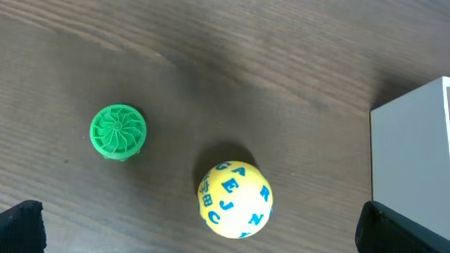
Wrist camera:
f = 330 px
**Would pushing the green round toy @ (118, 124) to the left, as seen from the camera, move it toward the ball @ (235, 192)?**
no

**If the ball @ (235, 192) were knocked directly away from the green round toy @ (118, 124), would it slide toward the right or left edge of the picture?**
right

